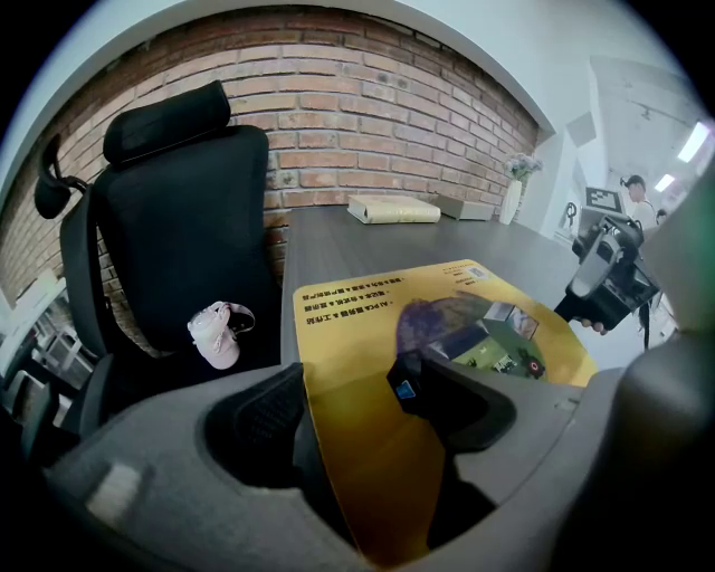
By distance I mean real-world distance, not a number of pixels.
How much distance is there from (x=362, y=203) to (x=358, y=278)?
25.4 cm

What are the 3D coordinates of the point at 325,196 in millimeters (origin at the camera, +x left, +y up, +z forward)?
(114, 281, 507)

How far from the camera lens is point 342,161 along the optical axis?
460 millimetres

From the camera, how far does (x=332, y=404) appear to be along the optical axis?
9.1cm

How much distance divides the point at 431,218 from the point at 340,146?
35.2cm

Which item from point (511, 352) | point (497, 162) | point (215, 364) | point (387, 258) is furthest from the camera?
point (497, 162)

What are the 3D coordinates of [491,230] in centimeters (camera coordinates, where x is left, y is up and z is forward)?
(-43.6, 17.3, 46.9)

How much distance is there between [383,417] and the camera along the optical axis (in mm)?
86

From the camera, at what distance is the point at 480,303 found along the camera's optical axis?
0.173 m

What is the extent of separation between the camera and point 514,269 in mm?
254

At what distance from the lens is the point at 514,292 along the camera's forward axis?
194 mm

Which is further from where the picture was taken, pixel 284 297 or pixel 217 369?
pixel 217 369

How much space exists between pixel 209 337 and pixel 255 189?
1.263 feet

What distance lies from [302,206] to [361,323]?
0.491 meters

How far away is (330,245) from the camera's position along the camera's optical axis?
10.95 inches

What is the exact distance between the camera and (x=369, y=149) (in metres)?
0.461

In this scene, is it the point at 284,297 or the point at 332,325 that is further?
the point at 284,297

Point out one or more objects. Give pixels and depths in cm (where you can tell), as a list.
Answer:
- brick wall (369, 112)
- book (392, 209): 38.2 cm
